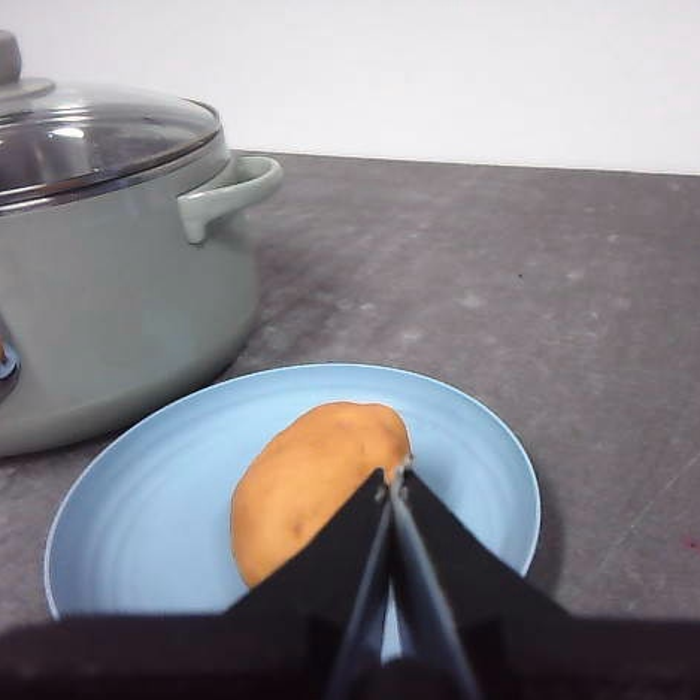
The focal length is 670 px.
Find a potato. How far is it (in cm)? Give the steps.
Pixel: (308, 478)
Opposite edges: (231, 537), (393, 410)
Size in pixels = √((393 - 231)² + (537 - 410)²) = 206 px
Real size ≈ 8.1 cm
Distance = focal length × real size / size in pixels = 670 × 8.1 / 206 = 26.3 cm
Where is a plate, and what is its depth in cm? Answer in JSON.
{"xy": [173, 509], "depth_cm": 30.6}
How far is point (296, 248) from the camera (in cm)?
59.2
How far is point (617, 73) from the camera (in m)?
0.688
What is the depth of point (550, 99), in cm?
72.7
